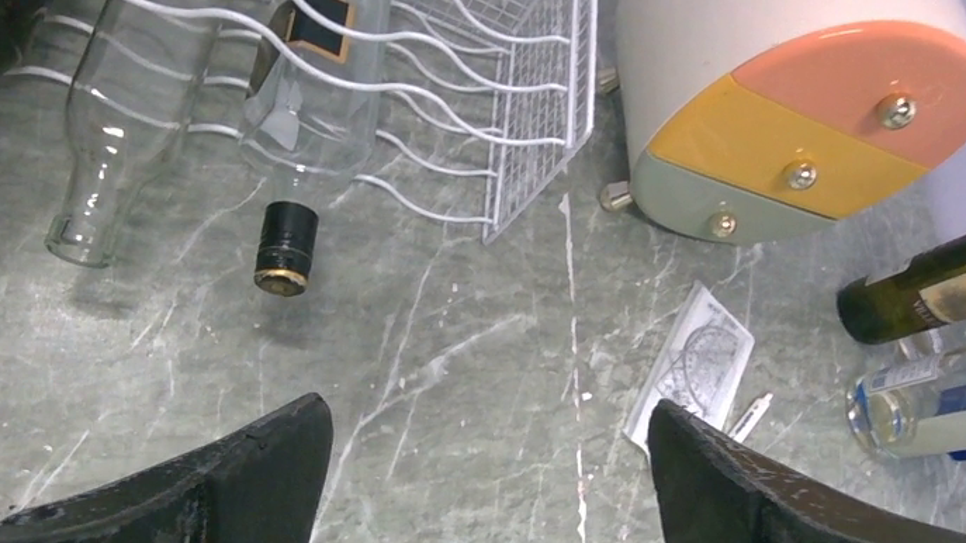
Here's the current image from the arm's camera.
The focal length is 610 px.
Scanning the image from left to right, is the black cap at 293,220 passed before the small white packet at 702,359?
yes
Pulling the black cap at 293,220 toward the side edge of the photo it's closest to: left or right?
left
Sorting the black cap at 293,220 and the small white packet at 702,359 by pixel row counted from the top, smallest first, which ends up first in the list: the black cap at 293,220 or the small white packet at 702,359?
the black cap
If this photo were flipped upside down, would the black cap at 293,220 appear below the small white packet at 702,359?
yes
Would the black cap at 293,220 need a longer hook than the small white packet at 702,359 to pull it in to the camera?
no
